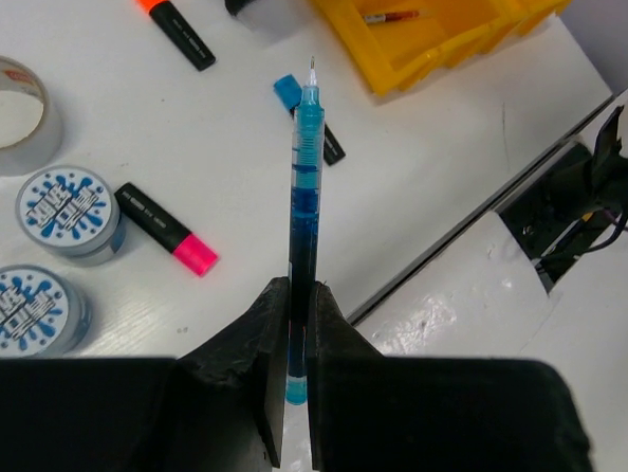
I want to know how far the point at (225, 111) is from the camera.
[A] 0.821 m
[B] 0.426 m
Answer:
B
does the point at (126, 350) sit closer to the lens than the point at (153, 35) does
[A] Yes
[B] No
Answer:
A
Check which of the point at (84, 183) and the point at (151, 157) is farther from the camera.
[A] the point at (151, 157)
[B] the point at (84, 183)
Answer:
A
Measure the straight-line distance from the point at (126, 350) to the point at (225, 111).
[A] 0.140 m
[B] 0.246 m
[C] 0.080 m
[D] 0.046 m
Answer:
B
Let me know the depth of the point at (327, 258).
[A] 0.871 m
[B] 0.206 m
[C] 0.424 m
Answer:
C
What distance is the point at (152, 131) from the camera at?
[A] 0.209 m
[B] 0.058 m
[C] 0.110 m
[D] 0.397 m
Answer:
D
